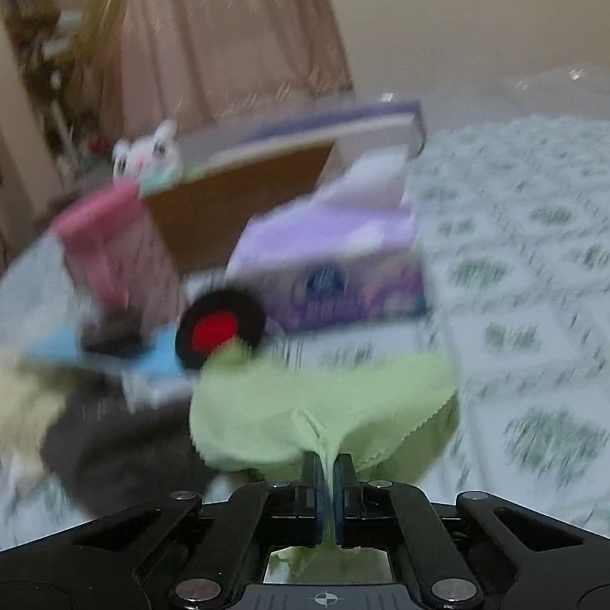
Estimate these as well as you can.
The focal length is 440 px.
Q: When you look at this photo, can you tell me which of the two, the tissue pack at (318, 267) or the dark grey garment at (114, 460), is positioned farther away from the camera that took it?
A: tissue pack
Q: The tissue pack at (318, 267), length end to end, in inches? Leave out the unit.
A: 5.2
